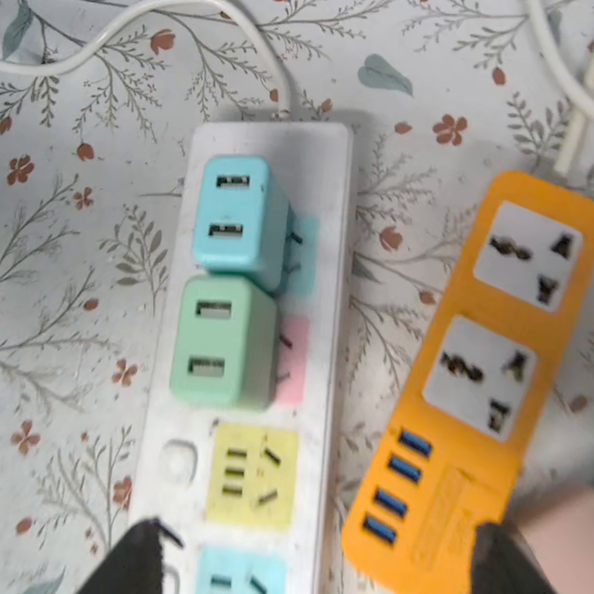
Would a person facing the camera need to reach to their right to get the orange plastic power strip?
1: no
2: yes

1

Suppose this photo were printed on window glass so it reads correctly from indoors. Seen from indoors, is the orange plastic power strip to the left or right of the teal cube-shaped plastic plug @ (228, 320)?
1: left
2: right

2

